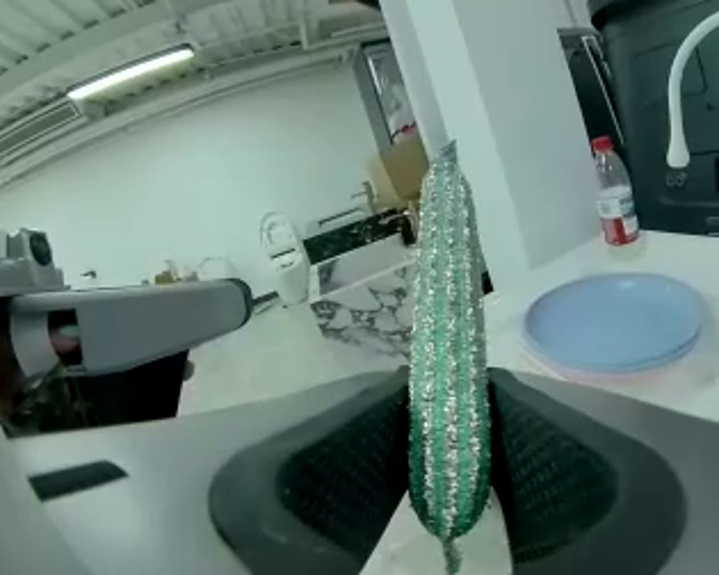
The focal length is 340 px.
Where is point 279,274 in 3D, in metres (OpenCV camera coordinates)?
(-0.818, -0.115, 3.651)

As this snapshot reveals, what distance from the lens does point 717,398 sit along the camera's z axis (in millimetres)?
231

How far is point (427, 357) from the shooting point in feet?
0.328

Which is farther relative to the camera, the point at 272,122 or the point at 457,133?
the point at 272,122

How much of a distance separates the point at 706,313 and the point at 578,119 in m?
0.481

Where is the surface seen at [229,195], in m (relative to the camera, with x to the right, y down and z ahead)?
(-1.446, -0.948, 3.717)

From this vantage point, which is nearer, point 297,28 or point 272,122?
point 297,28

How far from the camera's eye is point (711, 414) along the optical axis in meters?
0.225

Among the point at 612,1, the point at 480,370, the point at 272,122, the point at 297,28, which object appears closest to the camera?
the point at 480,370

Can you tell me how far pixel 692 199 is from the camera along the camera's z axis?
0.524m

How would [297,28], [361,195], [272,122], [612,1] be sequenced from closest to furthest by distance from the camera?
[612,1], [361,195], [297,28], [272,122]

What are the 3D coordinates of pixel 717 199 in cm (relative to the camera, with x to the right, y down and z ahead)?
(74.4, -14.4, 46.5)

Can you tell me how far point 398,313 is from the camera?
3.095 feet

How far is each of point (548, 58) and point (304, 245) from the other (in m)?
1.375

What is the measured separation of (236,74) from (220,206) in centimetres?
141.9

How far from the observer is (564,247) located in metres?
0.638

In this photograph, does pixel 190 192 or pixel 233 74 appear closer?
pixel 233 74

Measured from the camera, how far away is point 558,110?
21.94 inches

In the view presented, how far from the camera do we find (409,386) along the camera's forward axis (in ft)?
0.331

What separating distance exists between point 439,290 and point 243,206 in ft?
13.039

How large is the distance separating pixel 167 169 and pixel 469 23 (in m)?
3.947

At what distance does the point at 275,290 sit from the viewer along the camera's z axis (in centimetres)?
404.3

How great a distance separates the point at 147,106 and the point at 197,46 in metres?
1.038
